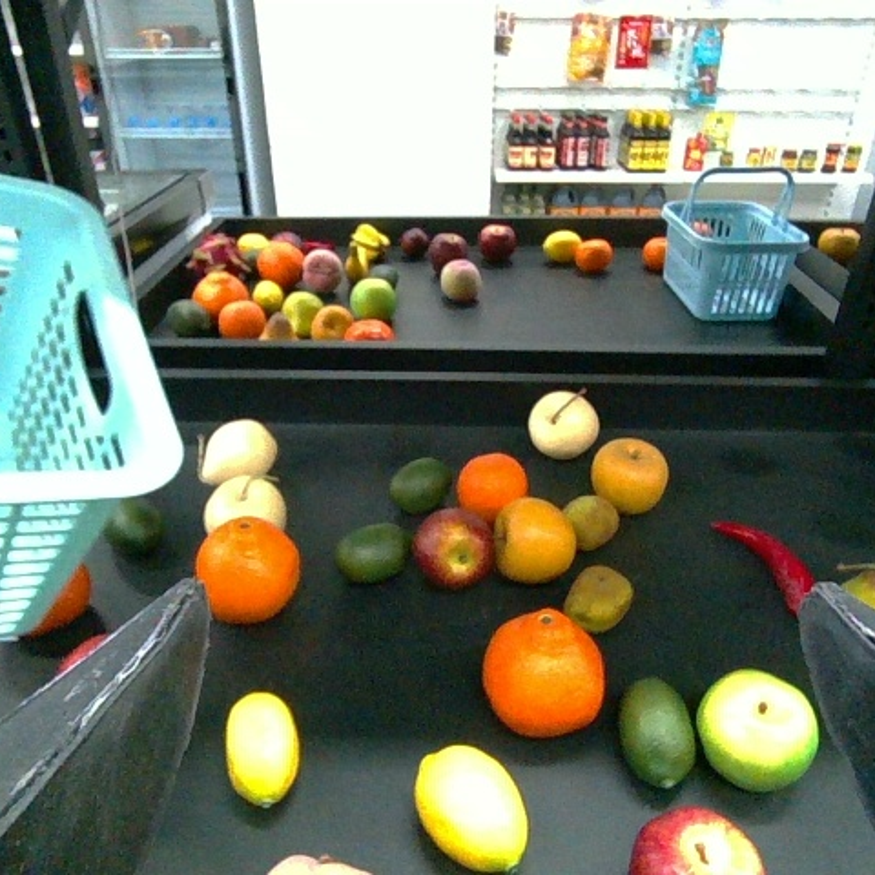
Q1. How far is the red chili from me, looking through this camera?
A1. 71.0 centimeters

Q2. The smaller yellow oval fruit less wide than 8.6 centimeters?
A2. Yes

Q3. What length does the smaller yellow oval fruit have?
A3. 8.4 centimeters

